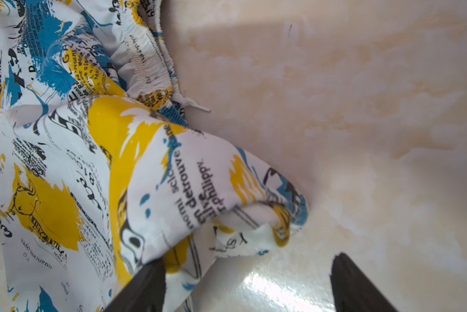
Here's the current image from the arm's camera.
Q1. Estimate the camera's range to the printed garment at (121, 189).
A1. Approximately 112 mm

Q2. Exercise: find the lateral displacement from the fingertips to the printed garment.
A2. Left by 56 mm

